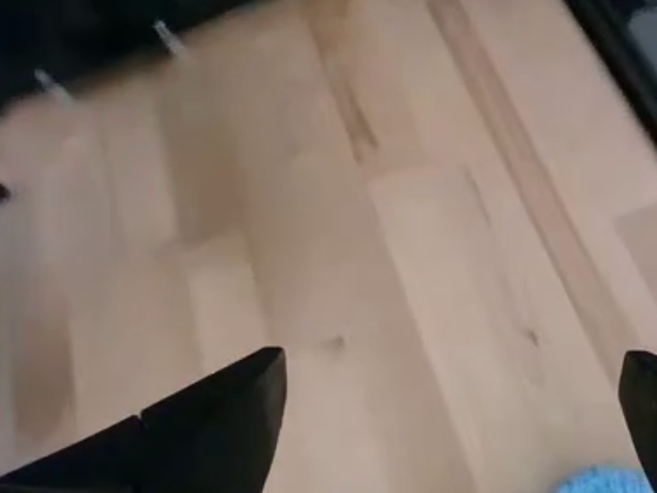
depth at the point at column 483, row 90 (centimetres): 40.4
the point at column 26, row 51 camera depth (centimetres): 29.2
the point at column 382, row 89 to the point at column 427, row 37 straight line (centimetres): 5.7
